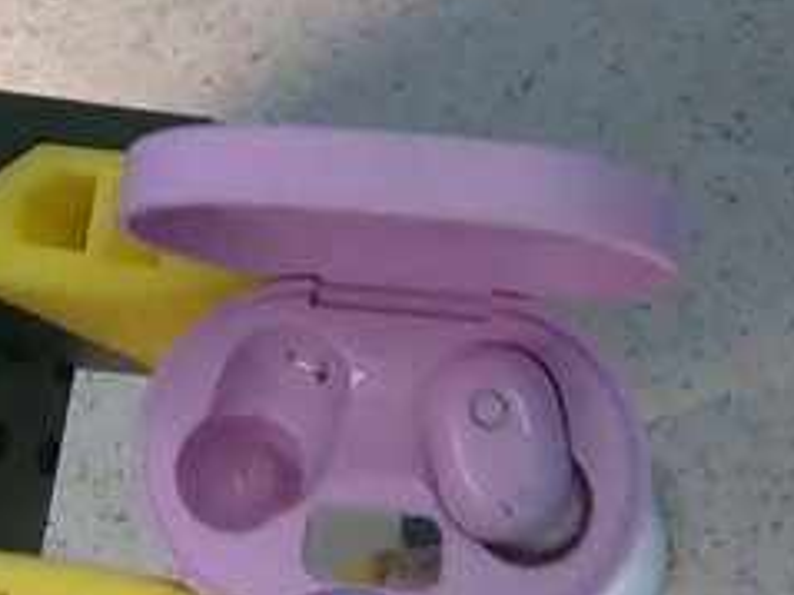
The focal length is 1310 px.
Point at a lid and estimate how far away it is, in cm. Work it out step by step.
Pixel: (410, 211)
Edges: (121, 189), (677, 232)
Size in the image = √((677 - 121)² + (232 - 189)²) = 558 px
Real size ≈ 5.4 cm
Distance = focal length × real size / size in the image = 1310 × 5.4 / 558 = 12.7 cm
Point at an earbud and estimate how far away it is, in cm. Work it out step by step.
Pixel: (513, 493)
Edges: (472, 349), (530, 557)
Size in the image = √((530 - 472)² + (557 - 349)²) = 216 px
Real size ≈ 2.4 cm
Distance = focal length × real size / size in the image = 1310 × 2.4 / 216 = 14.6 cm
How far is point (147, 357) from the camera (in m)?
0.19
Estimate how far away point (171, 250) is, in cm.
14.7
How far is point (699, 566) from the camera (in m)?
0.33
